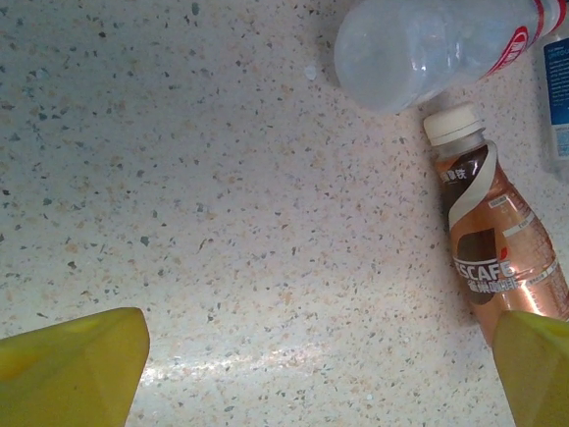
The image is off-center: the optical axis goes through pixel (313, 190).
Q: What are the components, in centimeters, of the vector that starts at the fingertips and ends at the copper-brown bottle? Use camera axes x right, y down, z forward.
A: (10.9, 0.8, 12.5)
Q: Express the red label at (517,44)'s location in a fingertip-centered frame whose axes match the camera (x right, y down, z forward). Units: centimeters.
A: (11.4, -11.7, 12.1)
